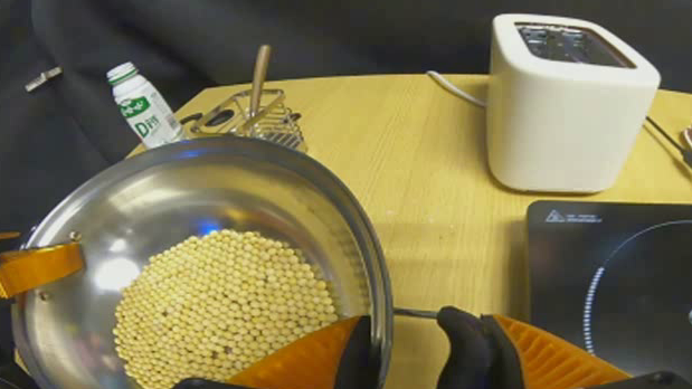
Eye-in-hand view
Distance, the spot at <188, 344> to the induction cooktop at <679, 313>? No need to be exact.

about 0.32 meters

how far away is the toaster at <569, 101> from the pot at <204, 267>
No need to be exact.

about 0.30 meters

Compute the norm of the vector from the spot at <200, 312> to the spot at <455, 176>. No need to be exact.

about 0.28 meters

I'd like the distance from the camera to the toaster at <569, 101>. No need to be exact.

about 0.20 meters

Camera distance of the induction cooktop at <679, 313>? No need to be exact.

about 0.12 meters

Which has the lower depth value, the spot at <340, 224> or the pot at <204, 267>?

the spot at <340, 224>

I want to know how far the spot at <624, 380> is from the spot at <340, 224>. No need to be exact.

about 0.15 meters

